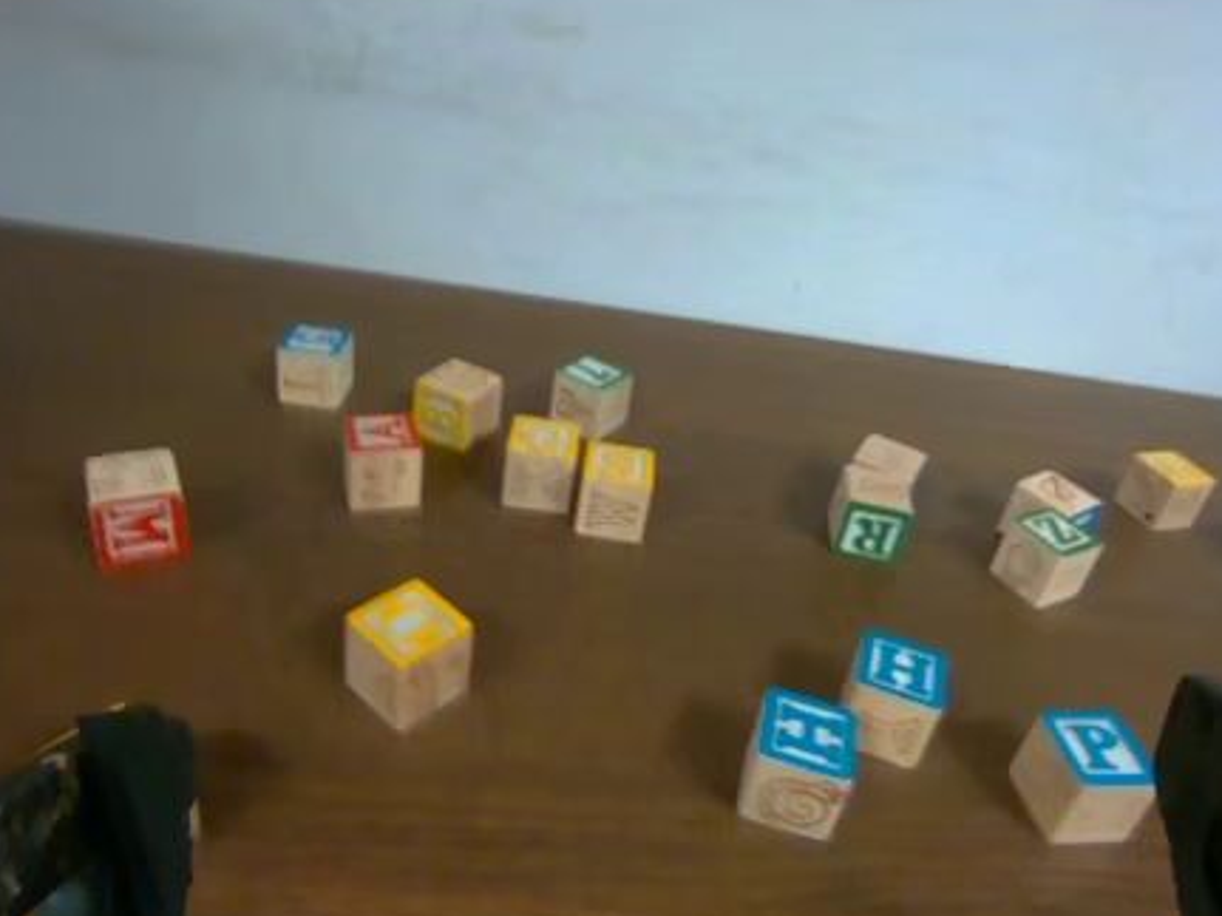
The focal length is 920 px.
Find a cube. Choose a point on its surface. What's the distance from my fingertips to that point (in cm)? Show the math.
Where the fingertips would meet: pixel (638, 750), depth ≈ 9.5 cm
Cube: pixel (800, 764), depth ≈ 27.8 cm
Ahead = object depth − fingertip depth = 27.8 − 9.5 = 18.3 cm
Right of the fingertips ≈ 4.7 cm
Down from the fingertips ≈ 6.9 cm
Straight-line distance = √(ahead² + right² + down²) = √(18.3² + 4.7² + 6.9²) = 20.1 cm
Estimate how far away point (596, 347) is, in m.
0.57
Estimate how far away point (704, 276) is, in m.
0.62
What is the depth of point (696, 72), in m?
0.55
